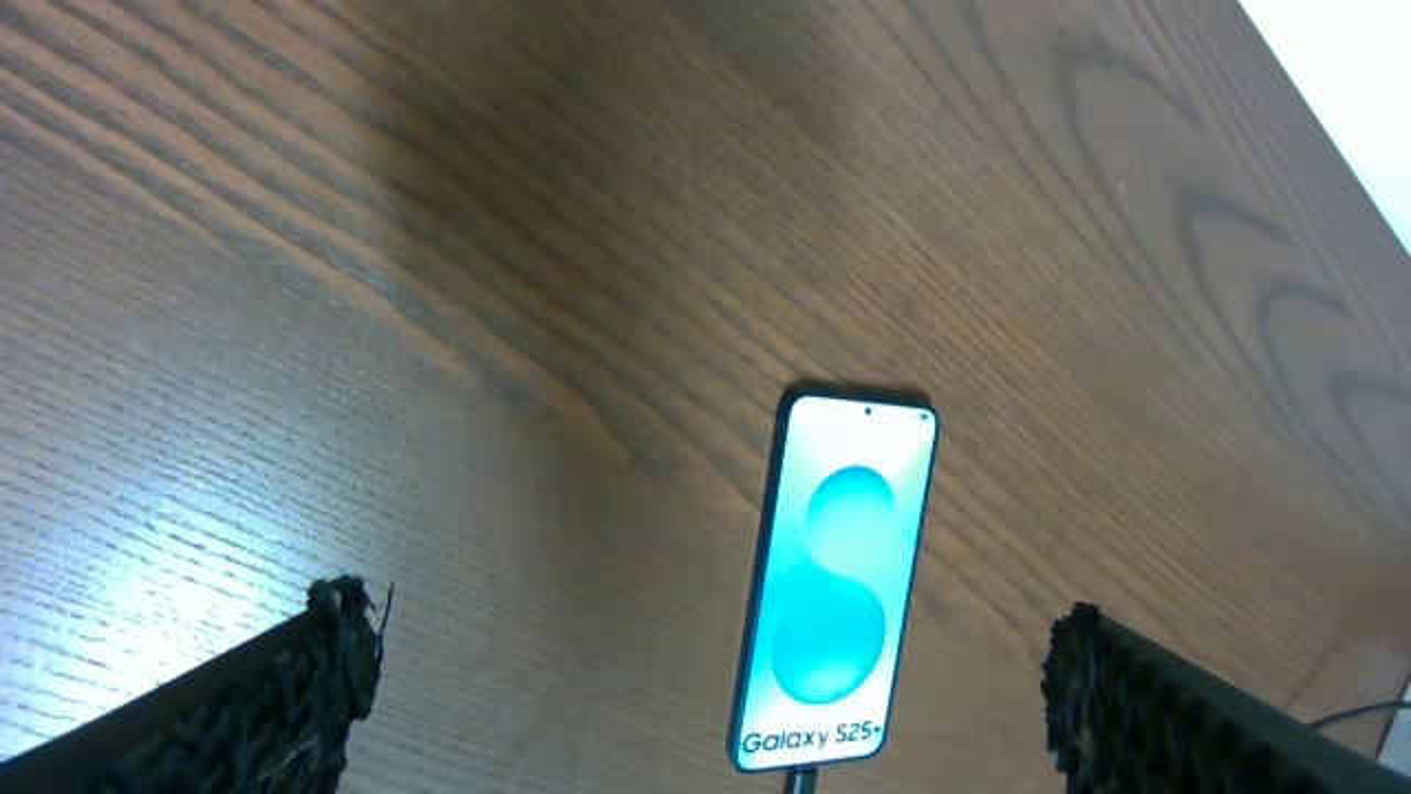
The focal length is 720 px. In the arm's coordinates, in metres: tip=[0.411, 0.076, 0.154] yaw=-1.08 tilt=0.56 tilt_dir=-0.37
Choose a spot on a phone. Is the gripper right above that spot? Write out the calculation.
Phone: at (854, 440)
Where the gripper would land: (499, 453)
Offset right in the image ~ 0.137 m
Offset up in the image ~ -0.002 m
Image right, in the arm's axes = (cos(yaw), sin(yaw)) = (cos(-1.08), sin(-1.08)) = (0.471, -0.882)
Image up, in the arm's axes = (-sin(yaw), cos(yaw)) = (0.882, 0.471)
Move = offset right * image right + offset up * image up = 0.137 * (0.471, -0.882) + (-0.002) * (0.882, 0.471) = (0.063, -0.122) m
New position = tip + move = (0.411, 0.076) + (0.063, -0.122) = (0.474, -0.046) m
Length of the move = sqrt(0.063**2 + (-0.122)**2) = 0.137 m
Lined up (within 0.02 m)? 0.137 >= 0.02, so no
